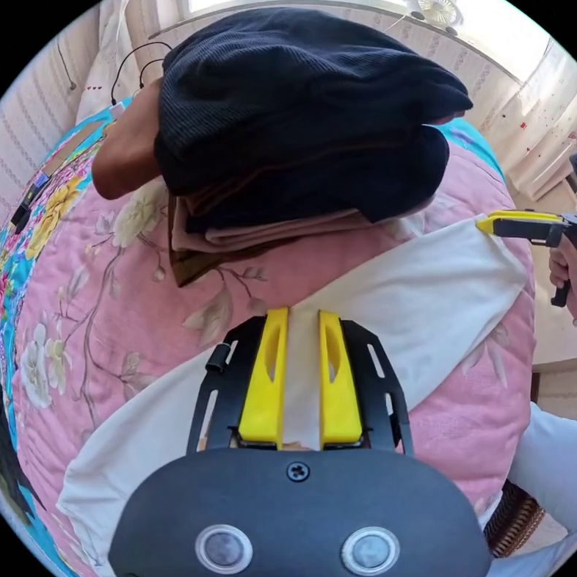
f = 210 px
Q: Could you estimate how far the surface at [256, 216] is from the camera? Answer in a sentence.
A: The camera is separated from the surface at [256, 216] by 173mm.
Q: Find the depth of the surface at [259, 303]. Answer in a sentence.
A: The depth of the surface at [259, 303] is 186mm.
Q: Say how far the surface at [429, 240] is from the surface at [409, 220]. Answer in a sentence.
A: The distance from the surface at [429, 240] to the surface at [409, 220] is 33mm.
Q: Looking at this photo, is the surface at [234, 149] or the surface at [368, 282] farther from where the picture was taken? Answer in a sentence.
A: Comparing how far the surface at [234, 149] and the surface at [368, 282] are from the camera, the farther is the surface at [368, 282].
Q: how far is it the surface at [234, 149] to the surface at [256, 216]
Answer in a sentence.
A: distance from the surface at [234, 149] to the surface at [256, 216] is roughly 67mm
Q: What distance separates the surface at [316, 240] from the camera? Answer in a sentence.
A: The z-distance from the camera to the surface at [316, 240] is 206mm.
